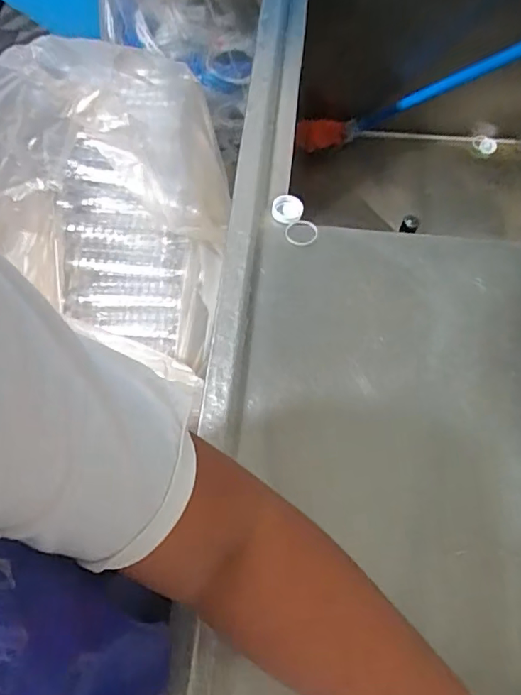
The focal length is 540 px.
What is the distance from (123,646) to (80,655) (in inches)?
1.57

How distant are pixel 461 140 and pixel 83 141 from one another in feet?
2.397

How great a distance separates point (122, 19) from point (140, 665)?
3.513ft

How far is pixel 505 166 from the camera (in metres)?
1.123

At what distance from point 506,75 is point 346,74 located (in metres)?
0.335

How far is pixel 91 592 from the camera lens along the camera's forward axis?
23.7 cm

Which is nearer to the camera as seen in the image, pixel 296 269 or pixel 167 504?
pixel 167 504

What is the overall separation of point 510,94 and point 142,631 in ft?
4.258

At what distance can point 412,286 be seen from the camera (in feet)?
1.707

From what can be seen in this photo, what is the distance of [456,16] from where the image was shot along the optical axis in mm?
1058

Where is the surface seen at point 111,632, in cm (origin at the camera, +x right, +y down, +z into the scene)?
(-7.0, 13.4, 25.0)

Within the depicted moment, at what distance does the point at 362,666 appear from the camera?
0.272 m

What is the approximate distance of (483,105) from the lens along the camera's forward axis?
1244 mm

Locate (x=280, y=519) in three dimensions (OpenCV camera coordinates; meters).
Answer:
(0.011, 0.091, 0.286)

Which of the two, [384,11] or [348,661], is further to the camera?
[384,11]

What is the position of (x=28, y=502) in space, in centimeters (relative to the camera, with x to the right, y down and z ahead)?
(-8.3, 5.5, 18.9)

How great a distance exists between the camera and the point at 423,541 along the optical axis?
0.456m

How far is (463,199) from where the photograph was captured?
1105mm

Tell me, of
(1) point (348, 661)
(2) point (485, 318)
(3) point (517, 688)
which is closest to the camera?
(1) point (348, 661)

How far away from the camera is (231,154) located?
1.174 m

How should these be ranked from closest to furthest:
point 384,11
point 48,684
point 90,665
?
1. point 48,684
2. point 90,665
3. point 384,11

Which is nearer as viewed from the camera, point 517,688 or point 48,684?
point 48,684

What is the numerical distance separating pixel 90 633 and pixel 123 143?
2.195ft
